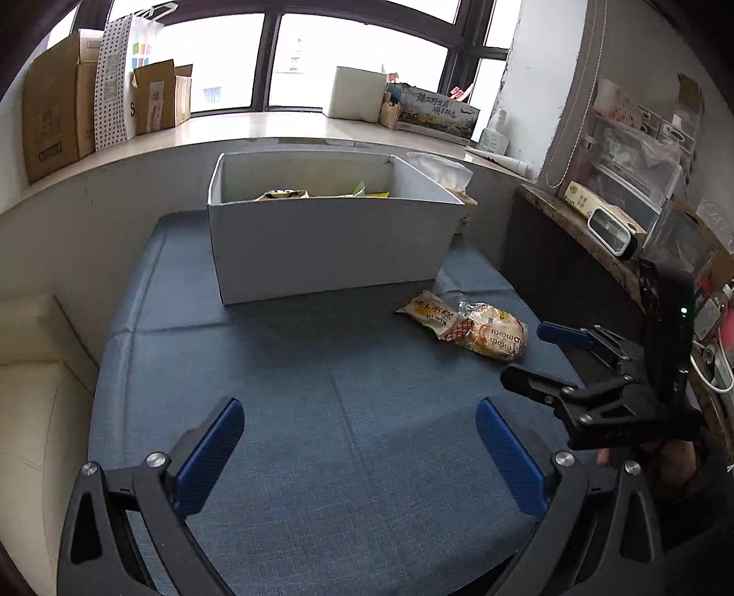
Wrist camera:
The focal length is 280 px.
Which sits closer to the camera, the spot at (361, 505) or the spot at (557, 288), in this frame?

spot at (361, 505)

Quick one: depth of the spot at (402, 239)? In millimetres, please. Digits only.

314

Say the depth of the spot at (484, 102). In millimetres, please. Digits only.

746

What's the distance to the spot at (581, 294) from the camera position? In millimetres, please. Digits only.

1012

I'd like to know which is nearer the camera: the spot at (542, 232) or the spot at (423, 544).

spot at (423, 544)

Between the spot at (581, 294) and the spot at (484, 102), what's the distance? In millimetres, please. Digits only.

931

